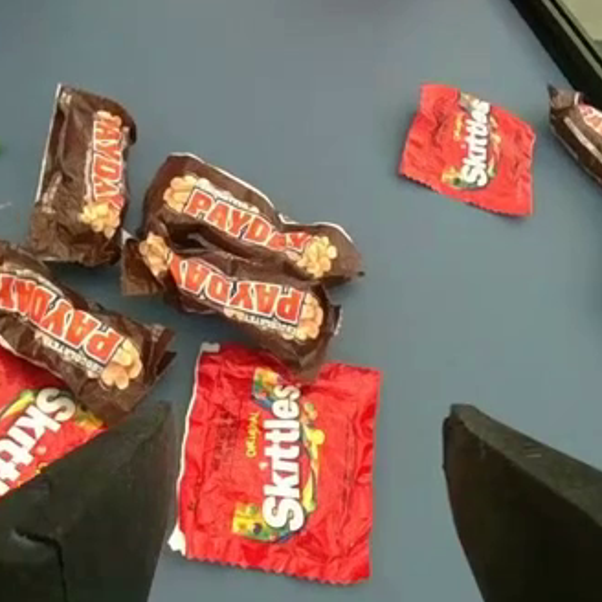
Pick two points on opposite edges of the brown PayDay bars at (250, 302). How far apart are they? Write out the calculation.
Real size ~ 8.8 cm
Endpoints: (127, 241), (330, 341)
Size in the image = sqrt((330 - 127)**2 + (341 - 241)**2) = 226 px
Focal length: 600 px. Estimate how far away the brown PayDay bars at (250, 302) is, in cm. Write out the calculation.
Depth = focal length * real size / size in the image = 600 * 8.8 / 226 = 23.4 cm
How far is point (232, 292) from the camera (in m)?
0.223
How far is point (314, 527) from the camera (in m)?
0.206
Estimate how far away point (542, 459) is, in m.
0.081
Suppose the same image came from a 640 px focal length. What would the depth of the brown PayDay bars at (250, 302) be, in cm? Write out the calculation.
Depth = focal length * real size / size in the image = 640 * 8.8 / 226 = 24.9 cm
